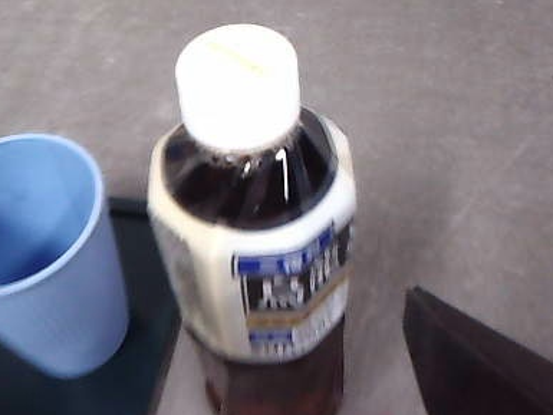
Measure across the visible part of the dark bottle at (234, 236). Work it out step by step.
Physical size ≈ 5.7 cm
Edges: (155, 236), (351, 236)
Size in pixels = 351 - 155 = 196 px
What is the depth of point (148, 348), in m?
0.329
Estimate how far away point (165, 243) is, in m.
0.192
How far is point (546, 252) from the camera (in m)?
0.339
